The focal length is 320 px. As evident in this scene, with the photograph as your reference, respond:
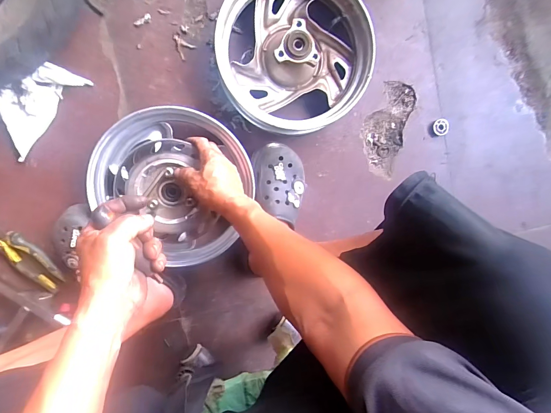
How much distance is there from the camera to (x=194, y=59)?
580 mm

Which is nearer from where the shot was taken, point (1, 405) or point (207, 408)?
point (1, 405)

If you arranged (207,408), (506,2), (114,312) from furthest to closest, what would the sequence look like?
(506,2), (207,408), (114,312)

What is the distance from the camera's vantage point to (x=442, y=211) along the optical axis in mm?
255

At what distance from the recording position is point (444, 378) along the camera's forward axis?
20.2 centimetres

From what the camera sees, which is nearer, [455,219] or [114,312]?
[455,219]

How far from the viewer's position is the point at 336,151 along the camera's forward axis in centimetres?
63.5

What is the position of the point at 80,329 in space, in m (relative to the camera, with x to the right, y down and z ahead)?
(-0.172, 0.109, 0.283)

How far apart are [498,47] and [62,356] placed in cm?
92.6

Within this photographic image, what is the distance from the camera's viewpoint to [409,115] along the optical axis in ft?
2.16

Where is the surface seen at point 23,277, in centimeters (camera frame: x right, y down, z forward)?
(-43.9, 12.5, 55.8)

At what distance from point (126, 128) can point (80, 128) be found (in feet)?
0.41

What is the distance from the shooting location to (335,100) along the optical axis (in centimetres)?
59.3

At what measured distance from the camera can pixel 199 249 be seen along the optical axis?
0.58 metres

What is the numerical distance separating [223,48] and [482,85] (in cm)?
55.1

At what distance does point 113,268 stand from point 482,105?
758 millimetres

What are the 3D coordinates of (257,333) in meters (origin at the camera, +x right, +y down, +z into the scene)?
(-0.035, 0.256, 0.644)

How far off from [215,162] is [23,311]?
41.1 cm

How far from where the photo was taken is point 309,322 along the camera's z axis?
0.29 metres

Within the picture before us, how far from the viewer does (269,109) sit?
0.57 metres

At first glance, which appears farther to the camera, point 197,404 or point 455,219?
point 197,404

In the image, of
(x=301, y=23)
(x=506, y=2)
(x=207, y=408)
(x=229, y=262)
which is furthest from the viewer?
(x=506, y=2)

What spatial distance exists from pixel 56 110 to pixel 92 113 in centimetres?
5.7
